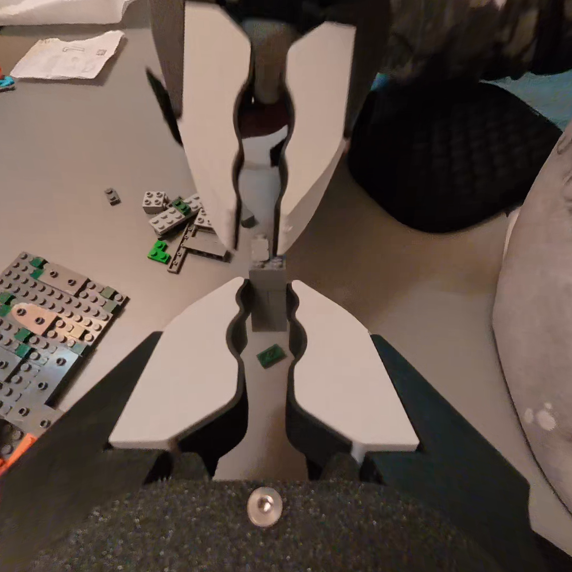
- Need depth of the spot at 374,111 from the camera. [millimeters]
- 282 millimetres.
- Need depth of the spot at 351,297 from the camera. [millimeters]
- 212 millimetres.
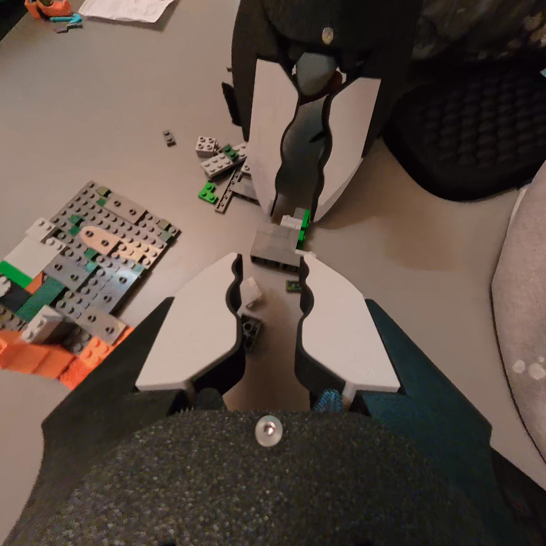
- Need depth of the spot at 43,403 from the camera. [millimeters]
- 150 millimetres.
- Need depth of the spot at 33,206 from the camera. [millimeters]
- 196 millimetres.
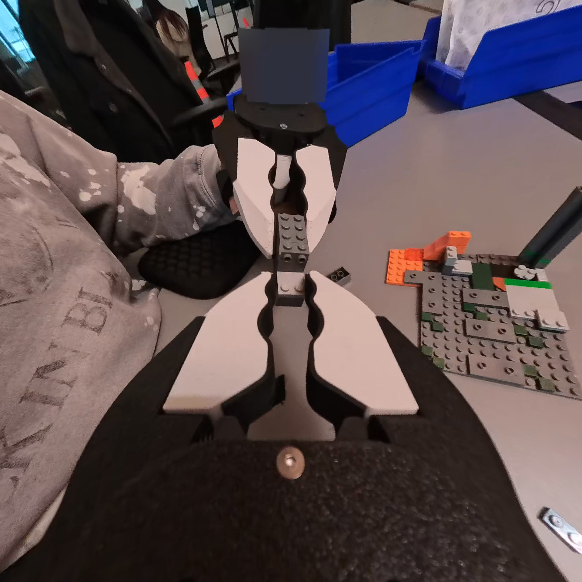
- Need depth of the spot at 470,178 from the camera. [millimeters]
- 322 millimetres.
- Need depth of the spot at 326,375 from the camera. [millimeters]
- 72 millimetres.
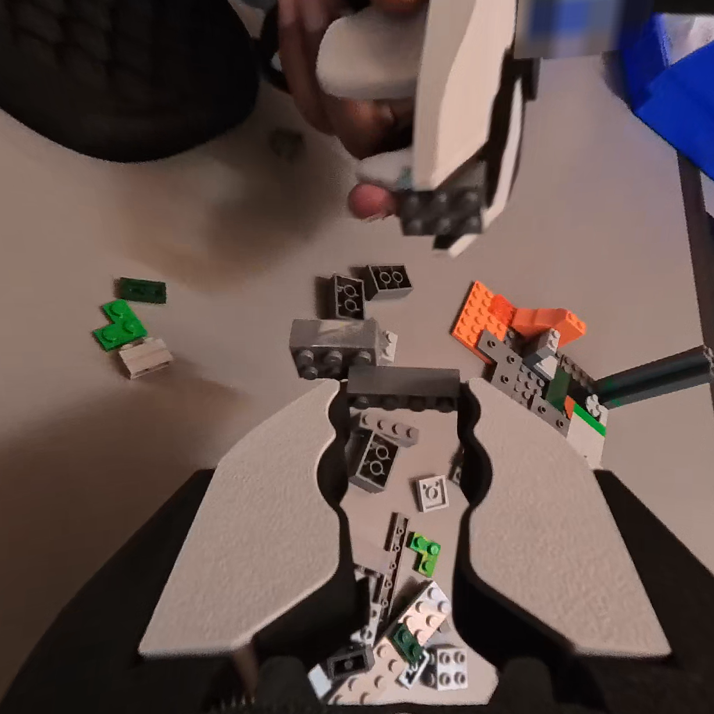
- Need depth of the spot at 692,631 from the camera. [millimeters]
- 55 millimetres.
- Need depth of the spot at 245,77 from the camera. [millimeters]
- 261 millimetres.
